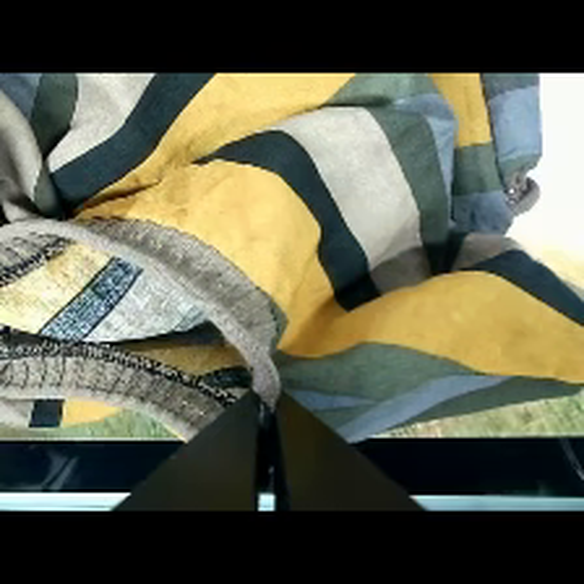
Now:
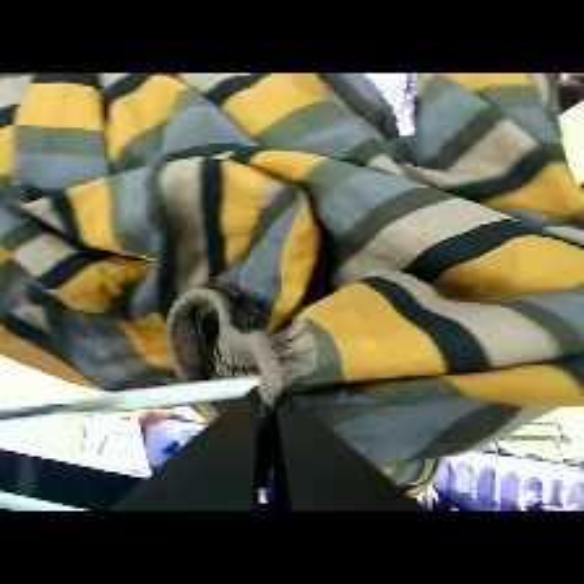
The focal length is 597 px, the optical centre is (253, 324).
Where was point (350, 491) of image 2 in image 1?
on the gripper
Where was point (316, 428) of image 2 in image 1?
on the gripper
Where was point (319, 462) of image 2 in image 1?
on the gripper
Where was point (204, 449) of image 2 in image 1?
on the gripper
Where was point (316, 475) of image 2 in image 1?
on the gripper
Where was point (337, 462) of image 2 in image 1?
on the gripper
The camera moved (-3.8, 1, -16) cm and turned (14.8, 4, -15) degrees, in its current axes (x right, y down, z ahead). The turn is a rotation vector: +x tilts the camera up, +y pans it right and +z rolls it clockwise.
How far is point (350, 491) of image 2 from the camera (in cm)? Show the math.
Match in image 1: it moves with the camera, so can't triangulate
Estimated depth ≈ 13.0 cm
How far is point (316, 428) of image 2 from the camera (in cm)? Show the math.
Match in image 1: it moves with the camera, so can't triangulate
Estimated depth ≈ 16.5 cm
